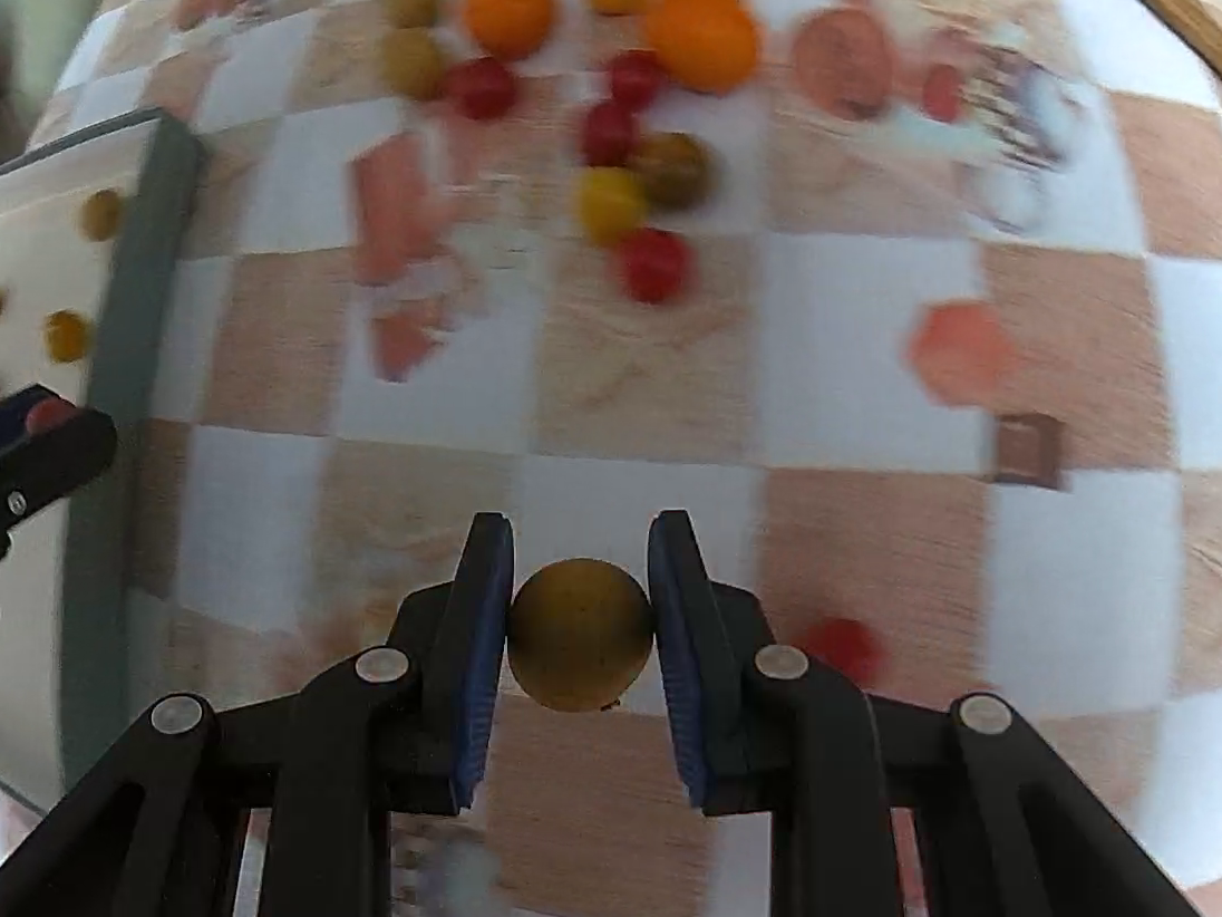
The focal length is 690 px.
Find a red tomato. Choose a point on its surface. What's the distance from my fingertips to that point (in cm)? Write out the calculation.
Where the fingertips would meet: pixel (582, 550), depth ≈ 12.9 cm
Red tomato: pixel (651, 258), depth ≈ 17.9 cm
Ahead = object depth - fingertip depth = 17.9 - 12.9 = 5.0 cm
Right of the fingertips ≈ 1.9 cm
Down from the fingertips ≈ -6.4 cm
Straight-line distance = √(ahead² + right² + down²) = √(5.0² + 1.9² + (-6.4)²) = 8.3 cm
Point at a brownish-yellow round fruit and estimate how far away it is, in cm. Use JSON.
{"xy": [578, 620], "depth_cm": 10.1}
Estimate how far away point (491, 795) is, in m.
0.16
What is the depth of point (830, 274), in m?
0.18
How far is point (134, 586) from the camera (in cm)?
20.7
